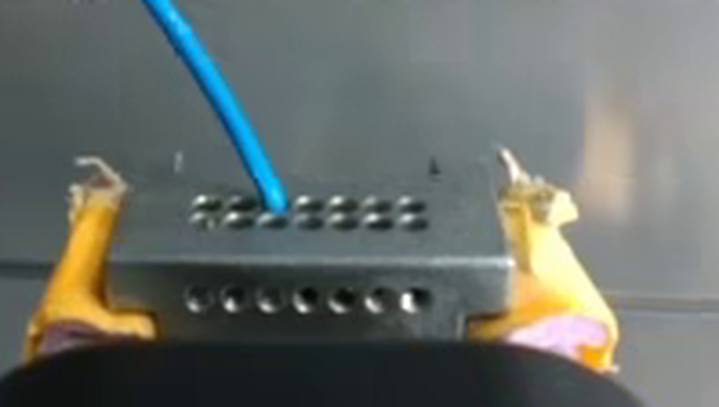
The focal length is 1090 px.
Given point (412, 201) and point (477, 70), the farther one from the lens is point (477, 70).
